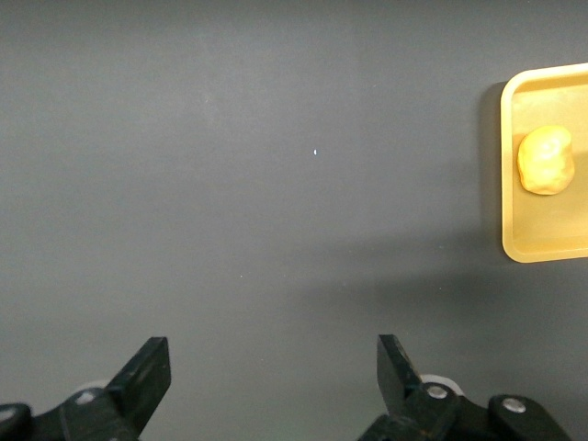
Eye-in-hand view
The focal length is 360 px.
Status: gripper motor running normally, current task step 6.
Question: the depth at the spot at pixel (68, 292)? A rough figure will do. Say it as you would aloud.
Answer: fifty-six centimetres

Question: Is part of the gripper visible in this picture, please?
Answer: Yes, it is.

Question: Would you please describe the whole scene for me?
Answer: The view shows a mostly bare, plain grey surface. A yellow tray holding a rounded yellow object is partly visible at the right edge. Two dark gripper fingers reach in from the bottom of the picture.

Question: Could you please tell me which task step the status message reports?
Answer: Step 6.

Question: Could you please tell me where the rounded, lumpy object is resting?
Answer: It is resting in the yellow tray.

